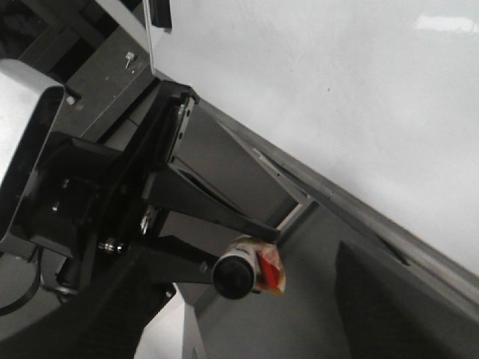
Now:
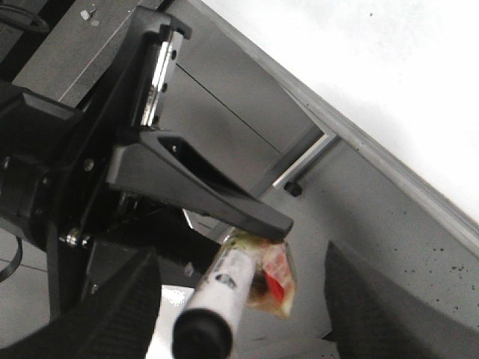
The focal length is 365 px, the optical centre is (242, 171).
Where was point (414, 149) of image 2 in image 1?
[374, 191]
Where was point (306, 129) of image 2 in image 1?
[281, 200]
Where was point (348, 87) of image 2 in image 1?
[316, 147]
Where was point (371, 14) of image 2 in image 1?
[329, 89]
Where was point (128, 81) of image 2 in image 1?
[153, 133]
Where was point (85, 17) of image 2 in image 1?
[71, 103]
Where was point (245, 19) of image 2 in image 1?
[225, 99]
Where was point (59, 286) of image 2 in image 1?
moved
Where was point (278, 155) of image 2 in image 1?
hidden
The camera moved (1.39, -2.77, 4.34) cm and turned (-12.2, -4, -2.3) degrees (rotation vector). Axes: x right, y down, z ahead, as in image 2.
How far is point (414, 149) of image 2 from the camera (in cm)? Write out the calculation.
Match in image 1: (374, 191)
Lens distortion: small
Without the rotation = (374, 191) rotated by (12.2, 4, 2.3) degrees = (406, 118)
Parallax in y = 118 - 149 = -31 px
Pixels from centre = 118 - 171 = -53 px
Depth = (focal length × move down - pixels from centre × move ahead) / parallax = (365 × (-2.77) - (-53) × 4.34) / (-31) = (-1011.05 - (-230.02)) / (-31) = -781.03 / (-31) = 25.2 cm
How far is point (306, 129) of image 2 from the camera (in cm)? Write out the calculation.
Match in image 1: (281, 200)
Lens distortion: small
Without the rotation = (281, 200) rotated by (12.2, 4, 2.3) degrees = (308, 124)
Parallax in y = 124 - 129 = -5 px, too small to triangulate
Depth by eye ≈ 135.0 cm
